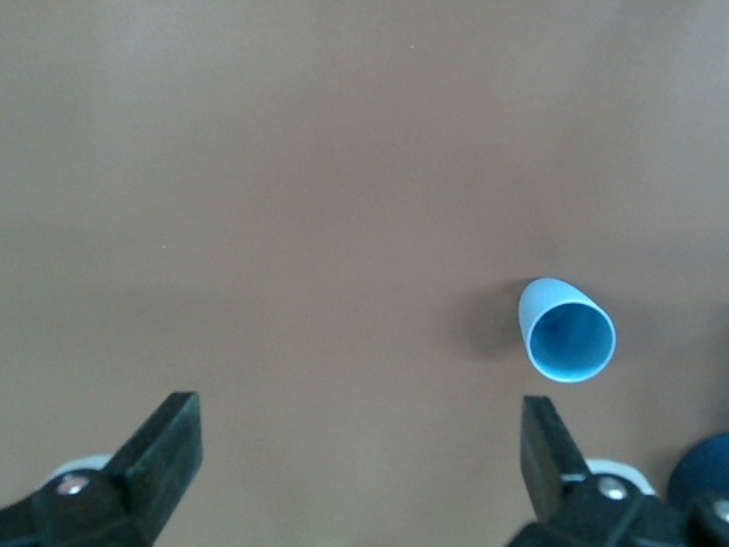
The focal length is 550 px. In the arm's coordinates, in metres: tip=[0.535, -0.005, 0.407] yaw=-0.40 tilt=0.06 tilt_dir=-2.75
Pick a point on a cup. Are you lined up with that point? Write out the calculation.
Cup: at (570, 334)
Where the gripper would land: (403, 205)
Error right in the picture ≈ 0.168 m
Error up in the picture ≈ -0.127 m
Picture right, in the arm's axes = (cos(yaw), sin(yaw)) = (cos(-0.40), sin(-0.40)) = (0.921, -0.389)
Picture up, in the arm's axes = (-sin(yaw), cos(yaw)) = (0.389, 0.921)
Move = error right × picture right + error up × picture up = 0.168 × (0.921, -0.389) + (-0.127) × (0.389, 0.921) = (0.105, -0.182) m
Target = tip + move = (0.535, -0.005) + (0.105, -0.182) = (0.640, -0.187) m
Length of the move = √(0.105² + (-0.182)²) = 0.210 m
Lined up (within 0.02 m)? 0.210 ≥ 0.02, so no
